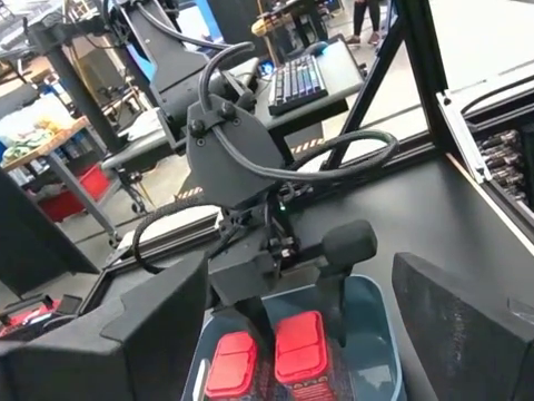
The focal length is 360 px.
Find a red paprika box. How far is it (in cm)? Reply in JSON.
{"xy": [312, 371], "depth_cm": 29.8}
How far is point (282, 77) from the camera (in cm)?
115.8
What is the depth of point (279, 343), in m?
0.33
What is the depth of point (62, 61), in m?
1.00
